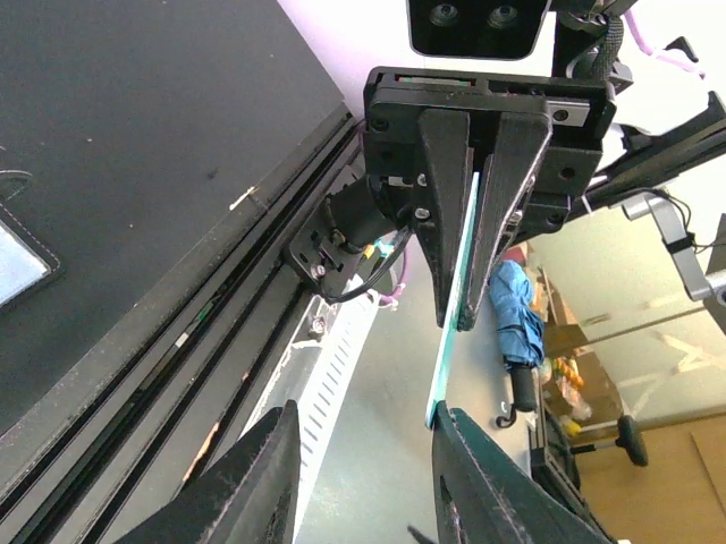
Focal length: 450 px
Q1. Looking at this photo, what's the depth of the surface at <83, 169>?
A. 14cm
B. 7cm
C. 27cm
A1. C

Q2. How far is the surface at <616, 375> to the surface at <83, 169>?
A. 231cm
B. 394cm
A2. B

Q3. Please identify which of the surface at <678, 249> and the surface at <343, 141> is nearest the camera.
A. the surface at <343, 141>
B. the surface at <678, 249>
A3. A

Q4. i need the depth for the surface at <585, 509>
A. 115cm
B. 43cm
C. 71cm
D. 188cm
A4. C

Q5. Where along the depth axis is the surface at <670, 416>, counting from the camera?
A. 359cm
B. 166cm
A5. A

